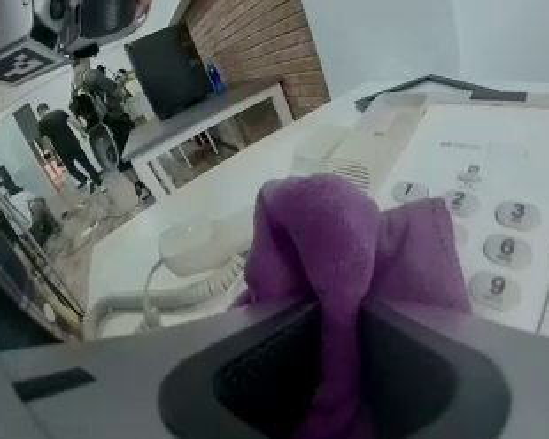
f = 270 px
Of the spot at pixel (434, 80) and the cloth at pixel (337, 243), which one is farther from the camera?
the spot at pixel (434, 80)
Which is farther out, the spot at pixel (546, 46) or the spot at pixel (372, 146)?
the spot at pixel (546, 46)
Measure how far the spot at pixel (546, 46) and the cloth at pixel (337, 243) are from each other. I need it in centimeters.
61.9 cm
